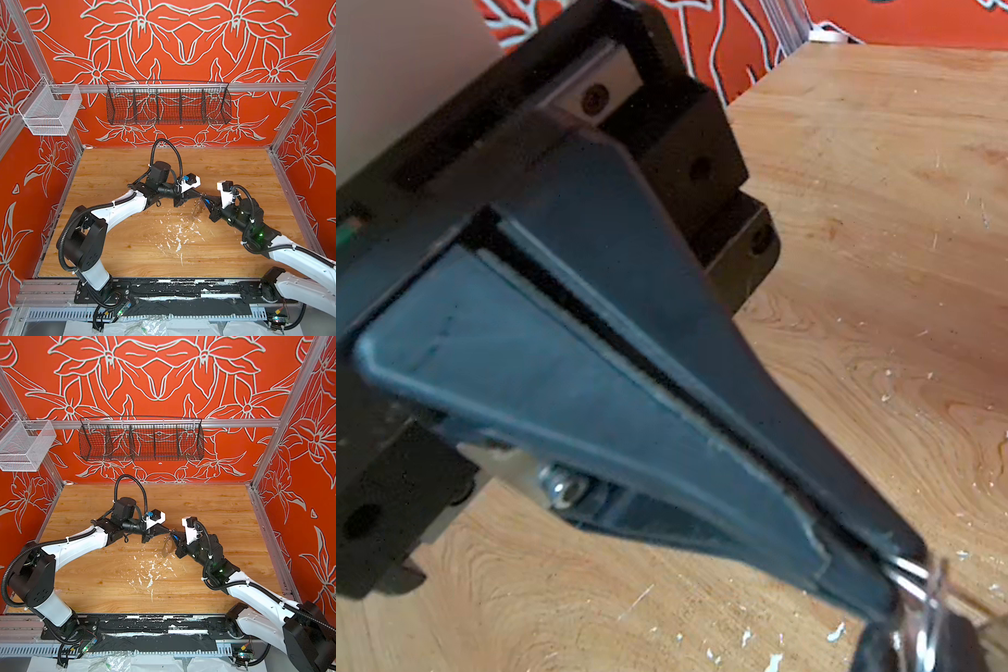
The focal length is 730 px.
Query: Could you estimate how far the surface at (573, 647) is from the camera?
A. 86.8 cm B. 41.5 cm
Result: B
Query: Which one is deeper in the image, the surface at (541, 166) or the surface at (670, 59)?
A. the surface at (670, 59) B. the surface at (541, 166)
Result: A
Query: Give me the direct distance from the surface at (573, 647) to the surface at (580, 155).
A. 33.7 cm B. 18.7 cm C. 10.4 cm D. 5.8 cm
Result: A
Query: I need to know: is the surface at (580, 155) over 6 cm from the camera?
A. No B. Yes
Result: B
